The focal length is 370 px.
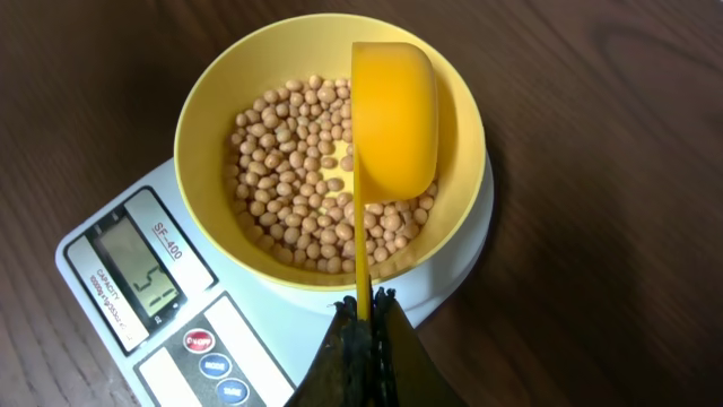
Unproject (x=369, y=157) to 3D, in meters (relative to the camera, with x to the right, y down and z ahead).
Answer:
(0.004, -0.016, 0.131)

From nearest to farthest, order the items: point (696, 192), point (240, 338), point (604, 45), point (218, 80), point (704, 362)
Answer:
1. point (218, 80)
2. point (240, 338)
3. point (704, 362)
4. point (696, 192)
5. point (604, 45)

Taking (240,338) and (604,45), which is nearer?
(240,338)

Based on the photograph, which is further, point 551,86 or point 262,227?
point 551,86

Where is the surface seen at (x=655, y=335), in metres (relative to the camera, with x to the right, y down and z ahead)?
(0.168, 0.075, 0.205)

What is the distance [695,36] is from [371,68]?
0.998 feet

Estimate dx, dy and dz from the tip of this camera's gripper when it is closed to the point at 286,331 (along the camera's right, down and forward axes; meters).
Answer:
(-0.034, 0.027, 0.080)

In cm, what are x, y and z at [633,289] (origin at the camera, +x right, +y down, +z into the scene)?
(16.1, 5.2, 21.2)

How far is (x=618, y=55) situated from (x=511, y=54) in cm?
8.2

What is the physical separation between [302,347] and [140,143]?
16.0 centimetres

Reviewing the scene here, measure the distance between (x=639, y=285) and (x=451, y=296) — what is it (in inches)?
4.49

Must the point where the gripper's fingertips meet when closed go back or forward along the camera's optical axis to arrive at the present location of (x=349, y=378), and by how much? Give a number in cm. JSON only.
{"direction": "back", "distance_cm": 2.8}

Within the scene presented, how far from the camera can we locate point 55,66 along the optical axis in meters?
0.240

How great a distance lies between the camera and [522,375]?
194 mm

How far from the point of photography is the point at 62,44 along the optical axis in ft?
0.806

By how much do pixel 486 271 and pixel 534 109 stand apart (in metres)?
0.120

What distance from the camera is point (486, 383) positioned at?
0.192 m

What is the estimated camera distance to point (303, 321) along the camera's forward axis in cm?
17.6

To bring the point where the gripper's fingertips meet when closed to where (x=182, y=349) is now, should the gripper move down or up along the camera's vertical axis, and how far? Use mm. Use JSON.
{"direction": "down", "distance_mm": 36}

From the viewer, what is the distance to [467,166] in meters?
0.150

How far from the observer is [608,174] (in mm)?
236

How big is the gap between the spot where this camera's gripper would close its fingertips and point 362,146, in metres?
0.065

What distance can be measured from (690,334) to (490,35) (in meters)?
0.226

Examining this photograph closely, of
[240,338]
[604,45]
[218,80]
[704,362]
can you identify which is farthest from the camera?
[604,45]

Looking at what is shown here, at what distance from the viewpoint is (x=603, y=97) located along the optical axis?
25.6cm

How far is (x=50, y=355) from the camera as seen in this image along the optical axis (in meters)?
0.186

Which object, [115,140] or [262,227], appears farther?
[115,140]
